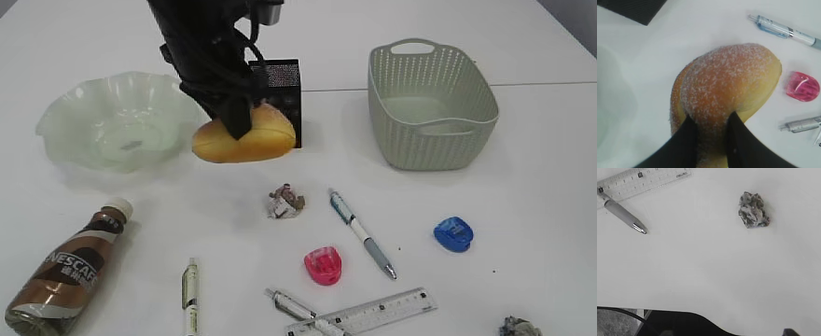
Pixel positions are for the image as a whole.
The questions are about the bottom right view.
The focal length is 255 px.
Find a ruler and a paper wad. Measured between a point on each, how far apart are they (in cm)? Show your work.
Ruler: at (623, 186), depth: about 29.1 cm
Paper wad: at (754, 210), depth: about 24.3 cm
Gap across the image: about 14.8 cm
Depth gap = 29.1 - 24.3 = 4.8 cm
Distance = sqrt(gap across the image^2 + depth gap^2) = sqrt(14.8^2 + 4.8^2) = 15.6 cm
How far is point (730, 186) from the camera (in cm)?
27.0
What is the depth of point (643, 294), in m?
0.319
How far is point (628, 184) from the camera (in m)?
0.290
